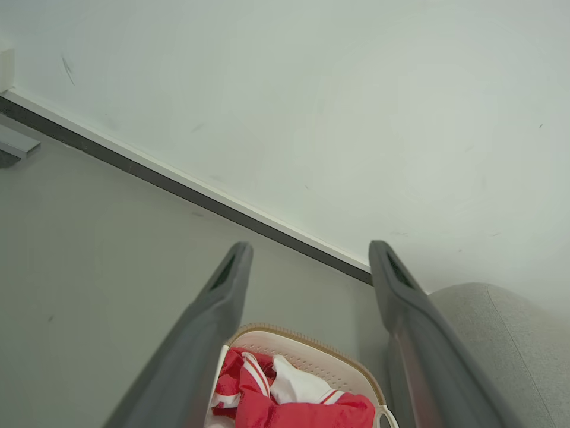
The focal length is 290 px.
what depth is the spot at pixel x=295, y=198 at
746mm
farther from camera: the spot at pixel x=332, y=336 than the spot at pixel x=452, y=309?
Yes
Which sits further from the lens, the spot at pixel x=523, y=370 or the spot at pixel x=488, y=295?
The spot at pixel x=488, y=295
